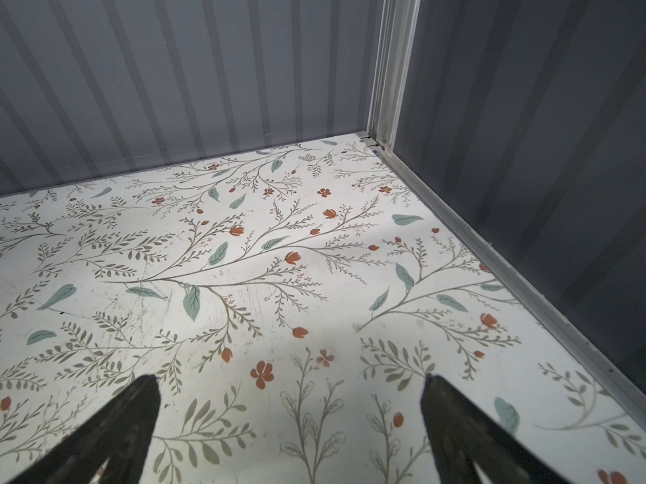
Between the spot at pixel [565, 226] and the spot at pixel [420, 86], the more distant from the lens is the spot at pixel [420, 86].
Looking at the spot at pixel [512, 303] and the spot at pixel [488, 163], the one further back is the spot at pixel [488, 163].
The spot at pixel [565, 226] lies at a distance from the spot at pixel [528, 118] of about 97 millimetres.
The estimated distance from the spot at pixel [488, 163] to the spot at pixel [91, 87] is 507 millimetres.
The depth of the spot at pixel [91, 87] is 326 millimetres.
In the real scene, the spot at pixel [420, 86] and the spot at pixel [16, 273] are separated by 533 millimetres, point to point.
The distance between the lens and the spot at pixel [16, 273] is 240 millimetres.
The z-distance from the camera to the spot at pixel [528, 118] is 275 millimetres.
